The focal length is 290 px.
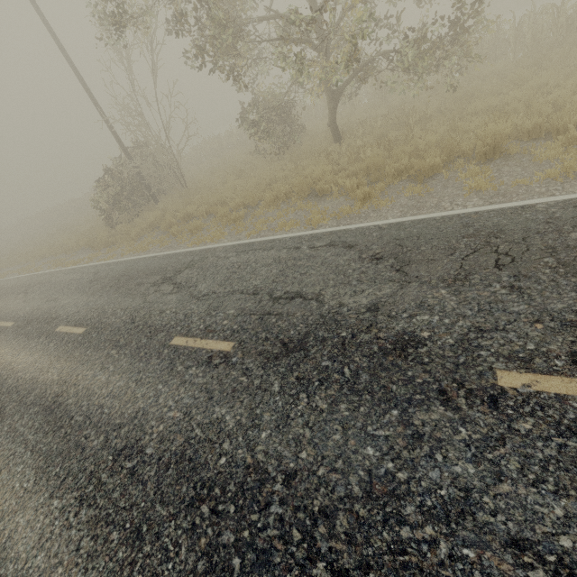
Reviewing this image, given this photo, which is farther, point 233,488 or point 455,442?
point 233,488

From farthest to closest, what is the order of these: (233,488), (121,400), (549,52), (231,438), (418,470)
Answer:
(549,52) > (121,400) > (231,438) > (233,488) > (418,470)

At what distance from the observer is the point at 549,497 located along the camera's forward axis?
2092mm

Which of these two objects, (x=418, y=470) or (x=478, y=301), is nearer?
(x=418, y=470)

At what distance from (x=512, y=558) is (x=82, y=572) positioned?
392cm

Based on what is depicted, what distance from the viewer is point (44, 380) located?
6.12 meters

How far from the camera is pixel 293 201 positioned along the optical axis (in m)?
9.52

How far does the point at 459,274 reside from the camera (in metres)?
4.07

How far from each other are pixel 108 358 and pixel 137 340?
0.64 m

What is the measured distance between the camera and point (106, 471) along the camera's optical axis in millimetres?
3779

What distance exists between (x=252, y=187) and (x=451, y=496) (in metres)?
12.1

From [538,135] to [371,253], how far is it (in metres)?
5.48

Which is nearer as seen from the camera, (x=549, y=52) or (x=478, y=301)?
(x=478, y=301)

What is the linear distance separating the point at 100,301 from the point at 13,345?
2.73m

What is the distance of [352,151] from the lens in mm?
10273

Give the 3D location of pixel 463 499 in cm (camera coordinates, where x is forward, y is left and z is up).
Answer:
(225, -137, -165)

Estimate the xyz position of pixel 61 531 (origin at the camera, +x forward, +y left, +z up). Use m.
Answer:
(3.39, 2.67, -2.86)

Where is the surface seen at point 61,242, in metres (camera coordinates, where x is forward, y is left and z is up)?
(19.08, 14.99, 3.01)

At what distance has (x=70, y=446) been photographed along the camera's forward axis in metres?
4.37

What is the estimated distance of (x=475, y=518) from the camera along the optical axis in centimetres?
215

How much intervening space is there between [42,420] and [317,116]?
21.7 meters

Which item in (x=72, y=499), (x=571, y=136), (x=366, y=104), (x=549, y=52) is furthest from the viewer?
(x=366, y=104)

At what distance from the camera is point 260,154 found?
51.9 ft
